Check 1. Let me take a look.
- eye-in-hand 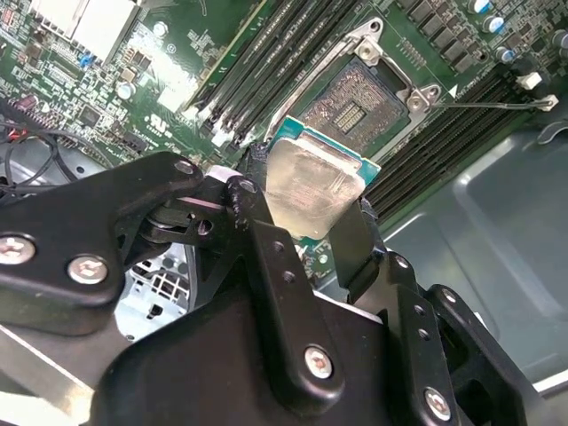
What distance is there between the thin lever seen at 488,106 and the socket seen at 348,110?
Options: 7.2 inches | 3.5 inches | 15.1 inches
3.5 inches

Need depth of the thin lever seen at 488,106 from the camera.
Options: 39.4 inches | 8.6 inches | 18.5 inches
8.6 inches

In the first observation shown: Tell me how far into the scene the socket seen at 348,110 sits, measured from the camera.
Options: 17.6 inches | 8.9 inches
8.9 inches

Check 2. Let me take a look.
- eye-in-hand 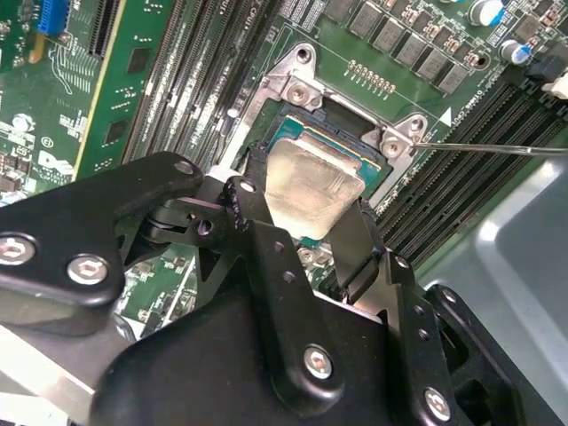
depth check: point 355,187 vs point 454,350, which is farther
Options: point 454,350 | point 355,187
point 355,187

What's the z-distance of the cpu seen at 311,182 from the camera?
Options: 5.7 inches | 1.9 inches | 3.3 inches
5.7 inches

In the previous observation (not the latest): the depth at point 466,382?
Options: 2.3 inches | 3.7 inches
3.7 inches

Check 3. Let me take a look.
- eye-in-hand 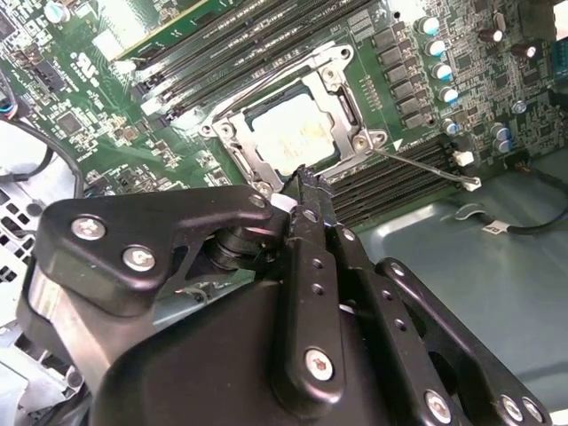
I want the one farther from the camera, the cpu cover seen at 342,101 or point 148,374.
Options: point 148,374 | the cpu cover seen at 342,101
the cpu cover seen at 342,101

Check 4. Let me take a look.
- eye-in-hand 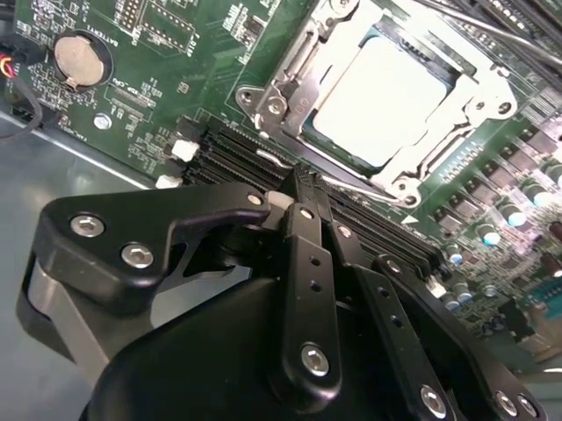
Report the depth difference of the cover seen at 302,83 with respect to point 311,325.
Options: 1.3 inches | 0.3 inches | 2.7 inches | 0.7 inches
2.7 inches

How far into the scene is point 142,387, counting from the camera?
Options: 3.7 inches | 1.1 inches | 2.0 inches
2.0 inches

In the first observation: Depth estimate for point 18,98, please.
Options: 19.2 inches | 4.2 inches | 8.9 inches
8.9 inches

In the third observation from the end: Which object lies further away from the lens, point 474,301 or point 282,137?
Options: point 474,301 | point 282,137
point 474,301

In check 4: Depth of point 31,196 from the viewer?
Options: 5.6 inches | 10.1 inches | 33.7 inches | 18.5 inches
5.6 inches

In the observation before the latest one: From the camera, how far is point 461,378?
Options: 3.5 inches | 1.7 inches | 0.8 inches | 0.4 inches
3.5 inches

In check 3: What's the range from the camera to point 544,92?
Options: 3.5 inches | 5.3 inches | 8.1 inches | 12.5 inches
8.1 inches

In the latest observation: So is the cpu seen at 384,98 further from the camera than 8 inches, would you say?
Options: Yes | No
No

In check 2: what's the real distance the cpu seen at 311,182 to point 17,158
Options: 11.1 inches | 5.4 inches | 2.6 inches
5.4 inches

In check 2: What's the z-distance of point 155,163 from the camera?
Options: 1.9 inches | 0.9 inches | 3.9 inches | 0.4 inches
3.9 inches

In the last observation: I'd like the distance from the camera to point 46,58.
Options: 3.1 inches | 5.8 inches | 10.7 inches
5.8 inches

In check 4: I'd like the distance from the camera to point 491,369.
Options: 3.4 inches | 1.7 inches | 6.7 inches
3.4 inches

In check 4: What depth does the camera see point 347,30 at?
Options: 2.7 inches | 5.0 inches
5.0 inches

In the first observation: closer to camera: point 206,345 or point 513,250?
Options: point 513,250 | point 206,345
point 206,345

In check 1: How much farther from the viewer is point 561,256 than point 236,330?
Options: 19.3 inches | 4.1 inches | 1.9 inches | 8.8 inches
4.1 inches

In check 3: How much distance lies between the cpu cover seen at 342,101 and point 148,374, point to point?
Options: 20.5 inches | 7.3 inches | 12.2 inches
7.3 inches

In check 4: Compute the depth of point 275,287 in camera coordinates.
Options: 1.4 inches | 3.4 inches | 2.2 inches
3.4 inches

